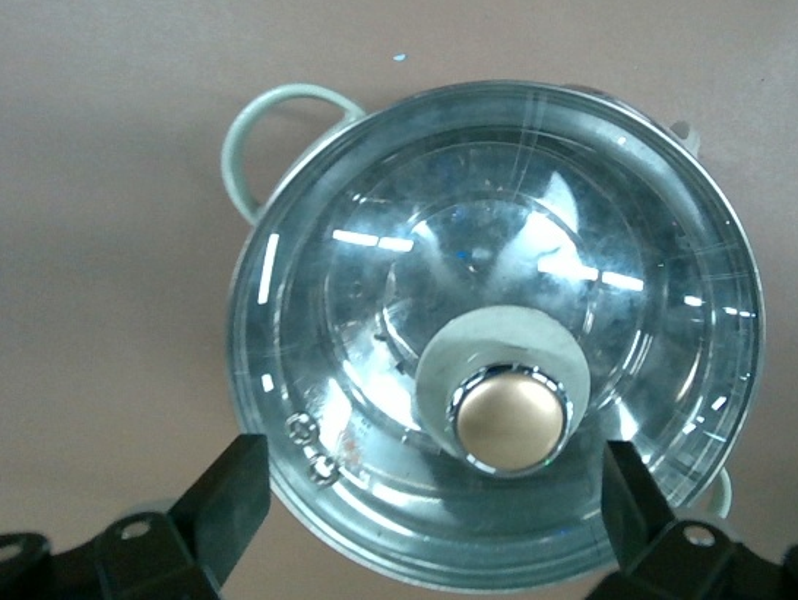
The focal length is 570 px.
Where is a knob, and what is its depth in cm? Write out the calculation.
Position in the image: (510, 419)
Edge pixels: (464, 460), (538, 312)
Size in pixels = sqrt((538 - 464)^2 + (460 - 312)^2) = 165 px
Physical size: about 6.0 cm
Distance = focal length * physical size / size in pixels = 570 * 6.0 / 165 = 20.7 cm
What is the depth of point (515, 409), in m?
0.195
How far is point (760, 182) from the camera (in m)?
0.381
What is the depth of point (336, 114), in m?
0.362
